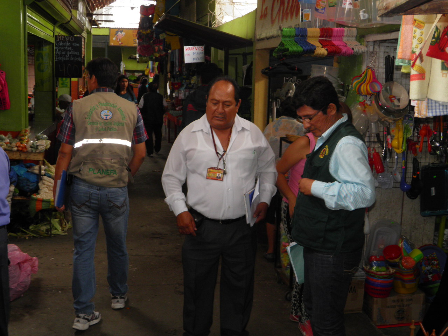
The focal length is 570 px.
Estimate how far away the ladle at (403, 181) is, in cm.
415.0
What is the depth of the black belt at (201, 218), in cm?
292.0
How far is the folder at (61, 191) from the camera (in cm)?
382.0
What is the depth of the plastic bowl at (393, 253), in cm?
388.0
